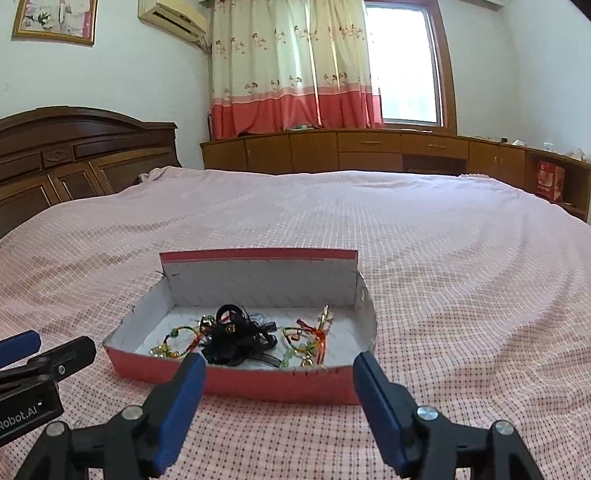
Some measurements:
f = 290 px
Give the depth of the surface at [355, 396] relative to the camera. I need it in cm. 21.8
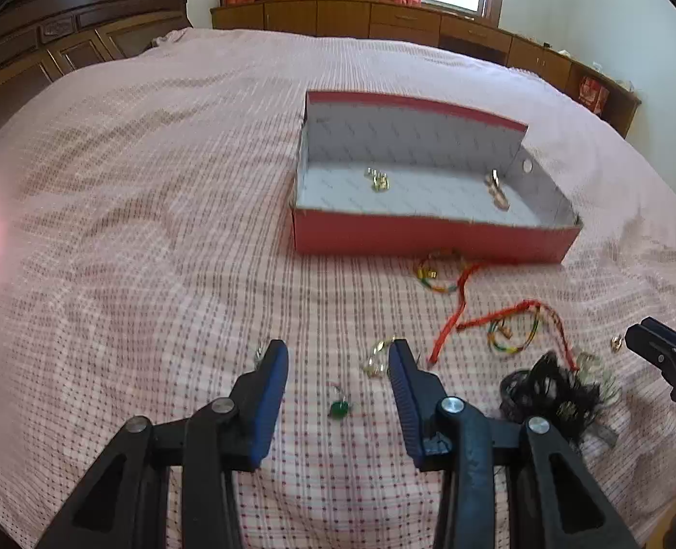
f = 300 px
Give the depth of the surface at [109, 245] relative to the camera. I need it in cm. 22.7
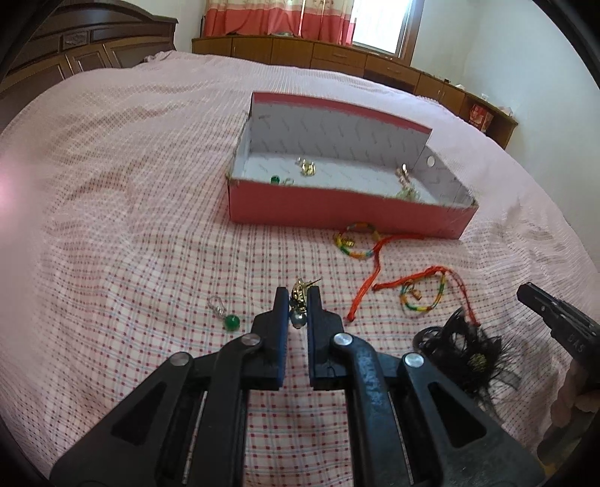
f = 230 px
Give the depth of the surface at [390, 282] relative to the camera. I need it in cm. 18.1
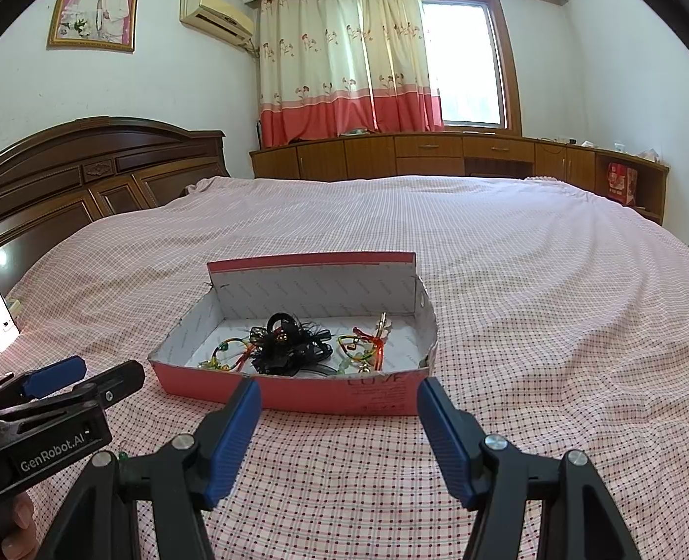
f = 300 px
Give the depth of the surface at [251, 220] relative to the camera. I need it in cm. 84.0
